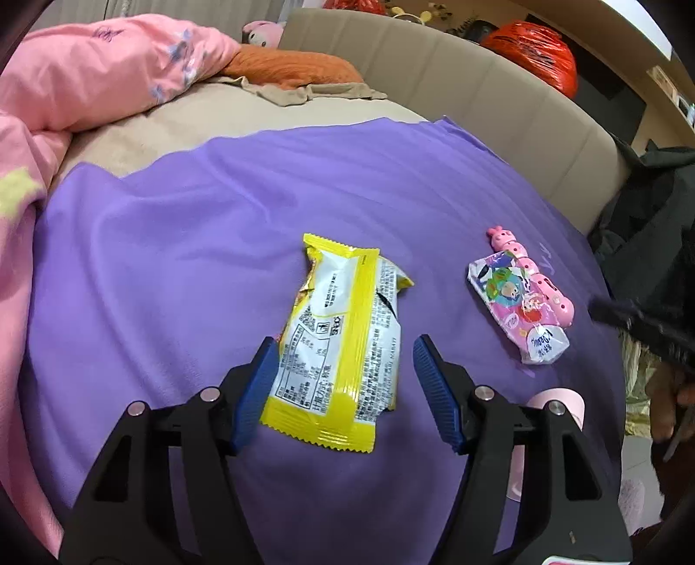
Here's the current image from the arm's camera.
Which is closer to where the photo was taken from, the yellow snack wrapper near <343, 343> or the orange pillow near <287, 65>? The yellow snack wrapper is closer to the camera.
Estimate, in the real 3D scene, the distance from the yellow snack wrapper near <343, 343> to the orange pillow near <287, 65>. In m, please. roughly 0.628 m
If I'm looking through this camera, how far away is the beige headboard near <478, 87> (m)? I'd say 0.569 m.
